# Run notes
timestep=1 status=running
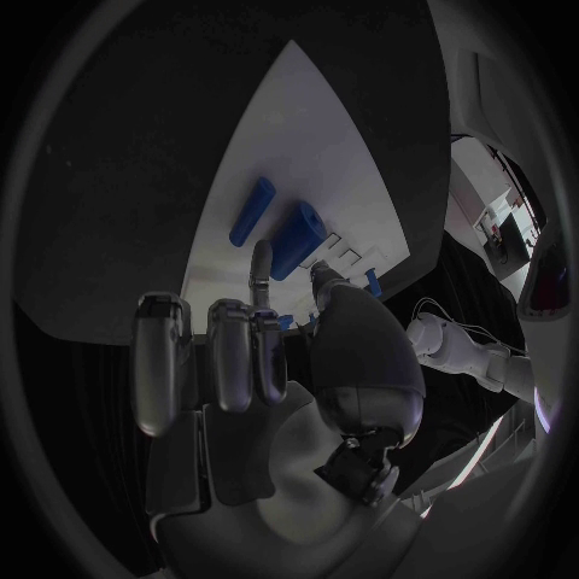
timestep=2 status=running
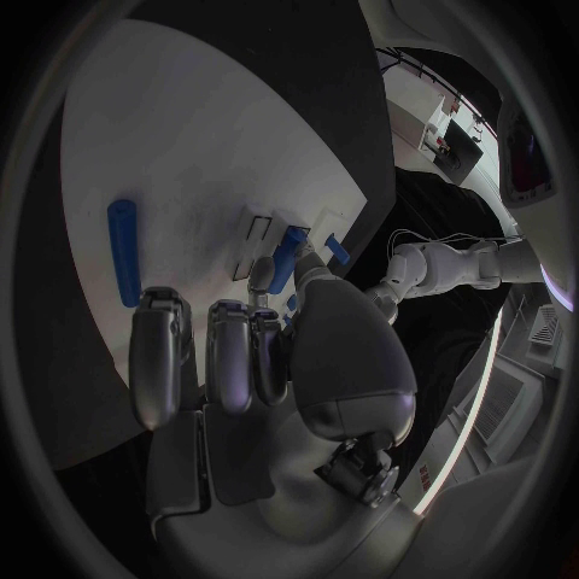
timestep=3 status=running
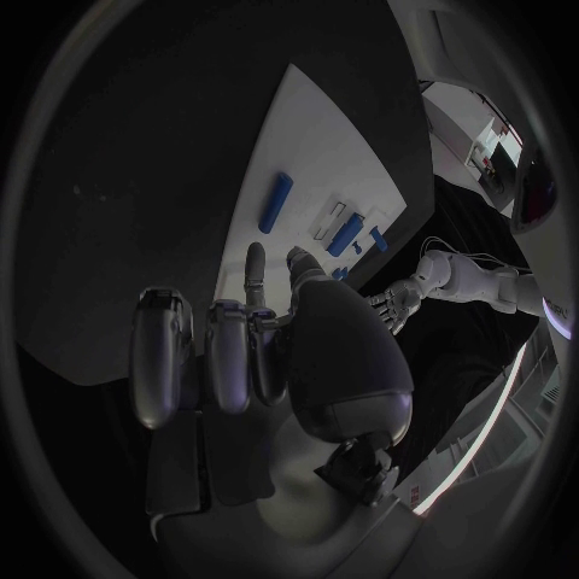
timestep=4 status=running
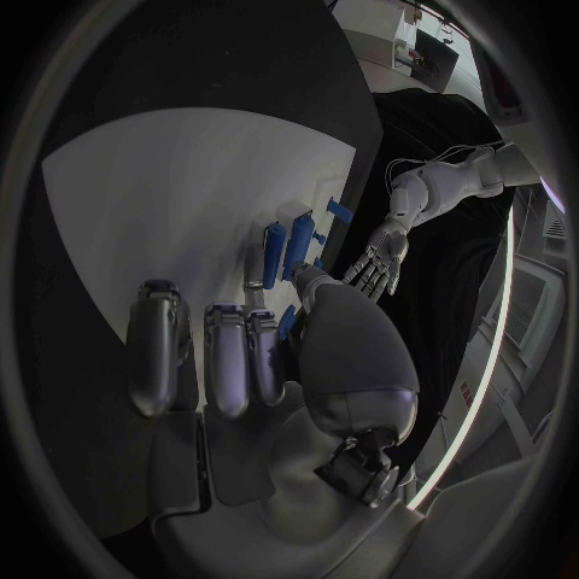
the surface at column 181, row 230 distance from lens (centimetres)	7.6
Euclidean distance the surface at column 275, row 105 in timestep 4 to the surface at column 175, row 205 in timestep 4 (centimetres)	8.3
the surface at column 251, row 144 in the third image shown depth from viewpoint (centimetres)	10.3
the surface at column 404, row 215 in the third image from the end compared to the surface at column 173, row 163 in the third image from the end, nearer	surface at column 173, row 163 in the third image from the end
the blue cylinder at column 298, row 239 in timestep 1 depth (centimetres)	12.1
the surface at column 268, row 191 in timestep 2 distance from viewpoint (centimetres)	11.5
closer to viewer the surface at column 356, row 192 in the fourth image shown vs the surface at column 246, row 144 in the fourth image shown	surface at column 246, row 144 in the fourth image shown
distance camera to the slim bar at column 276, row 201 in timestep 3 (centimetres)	13.6
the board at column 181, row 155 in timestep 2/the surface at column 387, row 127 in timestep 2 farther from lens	surface at column 387, row 127 in timestep 2
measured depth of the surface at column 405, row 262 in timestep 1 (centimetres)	32.9
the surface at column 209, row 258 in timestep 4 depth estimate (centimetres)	10.4
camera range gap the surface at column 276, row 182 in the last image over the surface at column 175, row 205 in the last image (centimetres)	5.9
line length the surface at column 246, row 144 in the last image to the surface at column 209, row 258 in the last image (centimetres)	6.5
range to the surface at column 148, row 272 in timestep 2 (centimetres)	8.3
